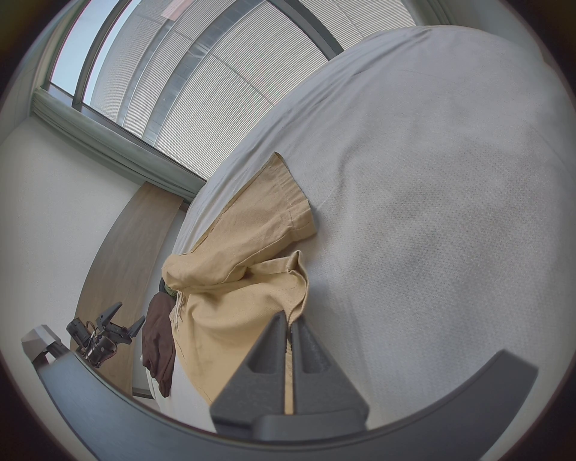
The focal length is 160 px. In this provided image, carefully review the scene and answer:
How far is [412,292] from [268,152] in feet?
1.255

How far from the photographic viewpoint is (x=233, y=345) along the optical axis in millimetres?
139

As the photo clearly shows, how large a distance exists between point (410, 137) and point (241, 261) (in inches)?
8.33

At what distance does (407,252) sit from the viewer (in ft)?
0.280

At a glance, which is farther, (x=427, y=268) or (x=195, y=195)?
(x=195, y=195)

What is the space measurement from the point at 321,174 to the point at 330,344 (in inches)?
6.86

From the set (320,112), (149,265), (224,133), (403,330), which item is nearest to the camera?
(403,330)

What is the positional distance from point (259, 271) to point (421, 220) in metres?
0.144

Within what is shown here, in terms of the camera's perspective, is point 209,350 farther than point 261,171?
No

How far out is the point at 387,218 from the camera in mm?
105

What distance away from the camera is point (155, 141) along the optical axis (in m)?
0.912

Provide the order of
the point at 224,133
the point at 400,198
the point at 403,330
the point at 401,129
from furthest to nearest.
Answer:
the point at 224,133, the point at 401,129, the point at 400,198, the point at 403,330

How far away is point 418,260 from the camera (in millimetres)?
79

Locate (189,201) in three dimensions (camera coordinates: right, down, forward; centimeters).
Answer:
(-88.8, -26.3, 126.2)

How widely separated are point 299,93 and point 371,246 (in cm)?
70.8

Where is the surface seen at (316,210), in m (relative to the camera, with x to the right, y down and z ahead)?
(0.030, -0.021, 0.162)

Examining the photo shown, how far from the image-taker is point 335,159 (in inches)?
6.88

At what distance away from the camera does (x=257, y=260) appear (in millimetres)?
155

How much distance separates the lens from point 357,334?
0.282 feet

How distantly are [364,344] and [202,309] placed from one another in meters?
0.191

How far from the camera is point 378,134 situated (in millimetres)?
143

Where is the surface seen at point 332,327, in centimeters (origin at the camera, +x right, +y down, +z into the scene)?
(3.3, 7.0, 10.0)

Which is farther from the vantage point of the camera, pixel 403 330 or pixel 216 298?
pixel 216 298
